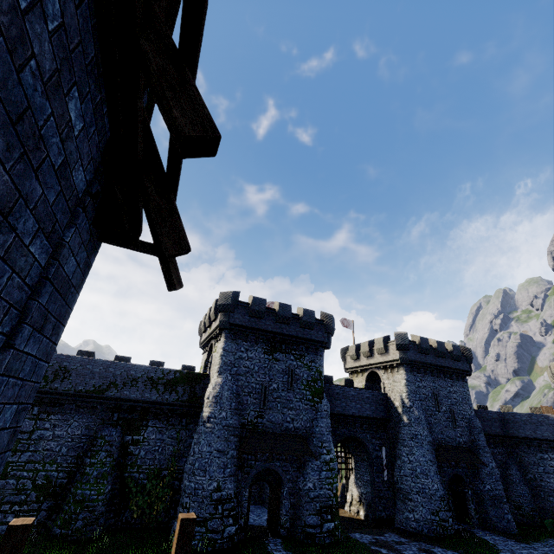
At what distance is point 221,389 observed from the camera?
21016mm

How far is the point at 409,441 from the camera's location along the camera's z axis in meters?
26.8

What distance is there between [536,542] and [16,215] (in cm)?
3932

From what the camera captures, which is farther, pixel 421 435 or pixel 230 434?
pixel 421 435

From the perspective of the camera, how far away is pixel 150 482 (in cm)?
1997

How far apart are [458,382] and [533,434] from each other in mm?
10114

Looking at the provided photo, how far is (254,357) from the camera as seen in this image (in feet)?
77.4

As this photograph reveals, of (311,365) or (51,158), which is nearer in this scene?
(51,158)

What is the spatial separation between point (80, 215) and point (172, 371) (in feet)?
75.9

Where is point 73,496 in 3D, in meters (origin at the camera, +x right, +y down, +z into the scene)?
(-12.66, 13.63, 17.20)

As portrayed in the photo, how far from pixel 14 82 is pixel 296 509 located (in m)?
26.4

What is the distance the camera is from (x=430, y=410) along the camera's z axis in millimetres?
28938

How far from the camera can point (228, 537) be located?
17.4 metres

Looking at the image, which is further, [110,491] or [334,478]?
[334,478]

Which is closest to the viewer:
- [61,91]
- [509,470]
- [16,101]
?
[16,101]

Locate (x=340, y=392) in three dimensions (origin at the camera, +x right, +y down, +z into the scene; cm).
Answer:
(659, 1196, 2867)

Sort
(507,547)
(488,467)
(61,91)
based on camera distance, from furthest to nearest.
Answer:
(488,467) → (507,547) → (61,91)

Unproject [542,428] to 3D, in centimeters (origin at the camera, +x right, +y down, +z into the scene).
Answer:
(3010, 1723, 3142)

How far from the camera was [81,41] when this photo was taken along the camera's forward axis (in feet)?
6.31

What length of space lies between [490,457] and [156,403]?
1333 inches

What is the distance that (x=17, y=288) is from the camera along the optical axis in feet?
6.44

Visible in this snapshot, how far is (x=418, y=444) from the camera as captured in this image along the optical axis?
26.3 m

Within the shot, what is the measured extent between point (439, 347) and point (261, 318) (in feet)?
70.9
